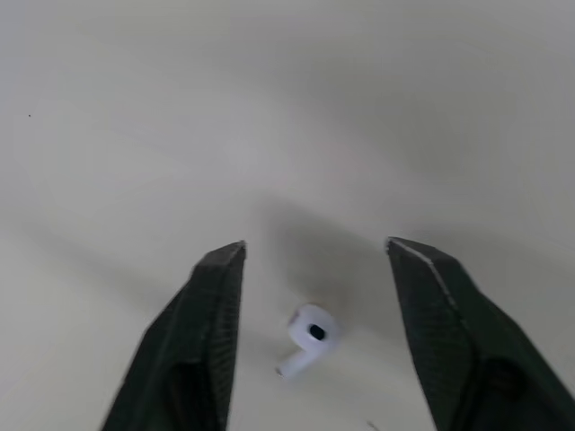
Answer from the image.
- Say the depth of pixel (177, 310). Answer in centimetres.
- Approx. 6.9 centimetres.
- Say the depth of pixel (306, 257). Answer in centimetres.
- Approx. 12.5 centimetres.
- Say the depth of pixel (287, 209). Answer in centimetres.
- Approx. 12.4 centimetres.
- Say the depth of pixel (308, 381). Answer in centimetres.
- Approx. 12.4 centimetres.
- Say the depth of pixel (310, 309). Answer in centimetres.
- Approx. 12.5 centimetres.
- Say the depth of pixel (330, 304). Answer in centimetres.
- Approx. 12.5 centimetres.
